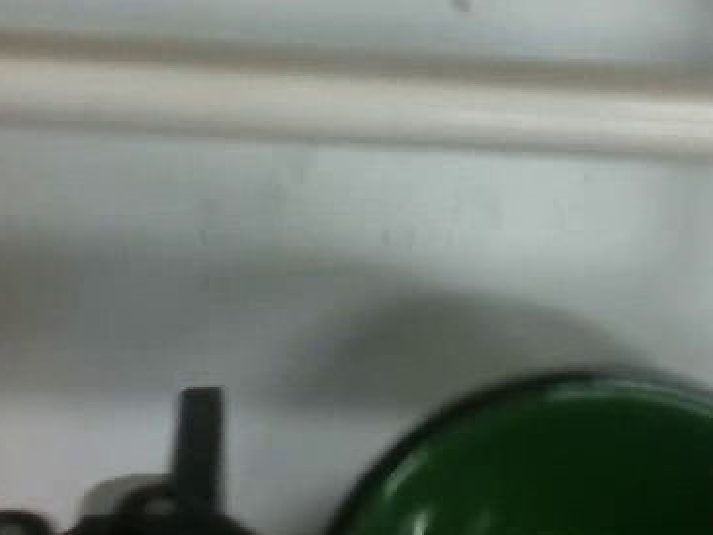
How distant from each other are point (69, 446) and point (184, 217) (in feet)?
0.273

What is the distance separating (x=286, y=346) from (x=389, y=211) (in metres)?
0.055

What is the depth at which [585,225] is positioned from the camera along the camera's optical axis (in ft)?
1.279

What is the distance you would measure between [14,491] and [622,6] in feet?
0.818

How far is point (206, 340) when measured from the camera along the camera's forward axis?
380 millimetres

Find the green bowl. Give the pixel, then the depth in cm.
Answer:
(526, 512), 36.1 cm

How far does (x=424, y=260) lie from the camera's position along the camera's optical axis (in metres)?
0.385

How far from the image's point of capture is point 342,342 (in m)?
0.386

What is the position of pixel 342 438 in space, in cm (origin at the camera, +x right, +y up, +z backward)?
(-0.5, -5.6, -39.1)

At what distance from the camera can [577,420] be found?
0.339 metres

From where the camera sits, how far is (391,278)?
38.5 cm

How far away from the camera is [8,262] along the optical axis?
14.54 inches

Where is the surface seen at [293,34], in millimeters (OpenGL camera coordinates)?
(-20, 75, -374)

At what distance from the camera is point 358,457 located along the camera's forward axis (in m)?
0.392

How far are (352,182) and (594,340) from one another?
0.096m
